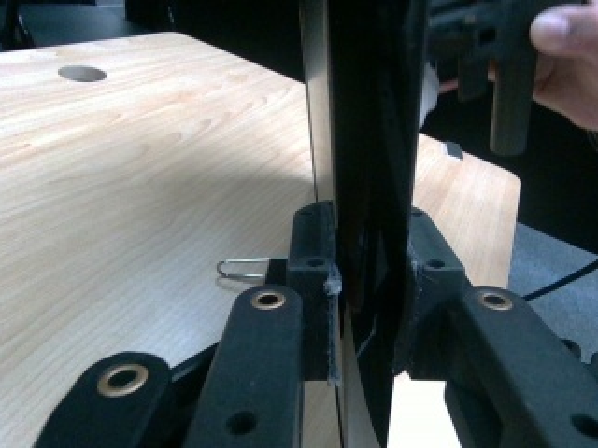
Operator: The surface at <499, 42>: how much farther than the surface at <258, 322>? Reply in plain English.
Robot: The depth of the surface at <499, 42> exceeds that of the surface at <258, 322> by 0.134 m.
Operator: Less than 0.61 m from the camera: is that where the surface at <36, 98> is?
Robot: yes
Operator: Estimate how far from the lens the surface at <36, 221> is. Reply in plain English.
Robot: From the viewpoint of this photo, the surface at <36, 221> is 0.285 m away.
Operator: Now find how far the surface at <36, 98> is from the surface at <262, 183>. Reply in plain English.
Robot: The real-world distance between the surface at <262, 183> and the surface at <36, 98> is approximately 0.248 m.
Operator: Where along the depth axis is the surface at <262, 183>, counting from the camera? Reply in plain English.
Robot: Along the camera's viewing axis, the surface at <262, 183> is 0.381 m out.
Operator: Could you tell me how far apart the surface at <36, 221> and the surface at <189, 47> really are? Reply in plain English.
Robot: The estimated distance from the surface at <189, 47> to the surface at <36, 221> is 0.452 m.
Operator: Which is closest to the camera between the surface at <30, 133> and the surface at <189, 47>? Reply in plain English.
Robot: When the surface at <30, 133> and the surface at <189, 47> are compared by distance to the camera, the closer is the surface at <30, 133>.
